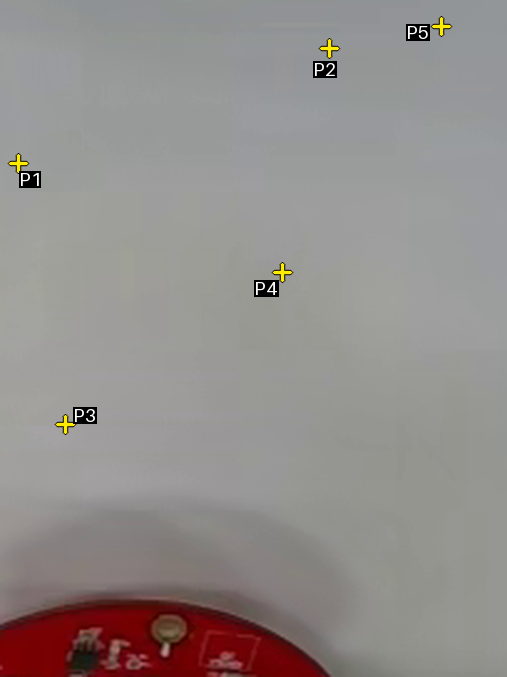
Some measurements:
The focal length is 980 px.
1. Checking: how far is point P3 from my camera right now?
6.4 in
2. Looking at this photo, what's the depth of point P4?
6.6 in
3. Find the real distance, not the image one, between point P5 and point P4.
1.8 in
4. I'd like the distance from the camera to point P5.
6.6 in
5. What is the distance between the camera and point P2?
6.5 in
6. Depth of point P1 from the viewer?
6.1 in
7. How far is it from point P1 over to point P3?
1.7 in
